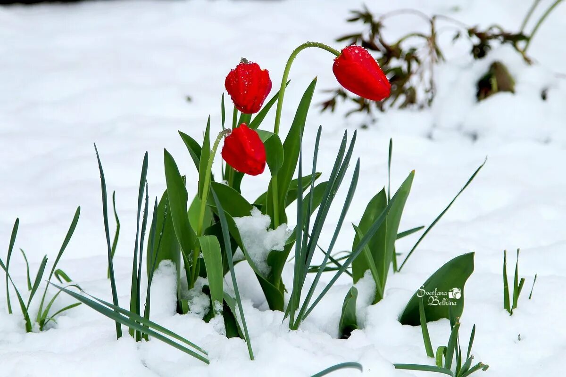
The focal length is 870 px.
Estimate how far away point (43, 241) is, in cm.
113.3
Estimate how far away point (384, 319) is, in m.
0.891
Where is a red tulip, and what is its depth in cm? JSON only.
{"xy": [361, 74], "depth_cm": 78.9}
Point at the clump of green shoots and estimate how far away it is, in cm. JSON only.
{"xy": [515, 285], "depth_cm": 87.7}
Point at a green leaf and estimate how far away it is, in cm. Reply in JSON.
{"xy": [108, 239], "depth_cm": 77.2}
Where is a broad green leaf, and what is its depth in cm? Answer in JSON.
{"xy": [179, 210], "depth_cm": 84.1}
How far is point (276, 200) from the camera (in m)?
0.869
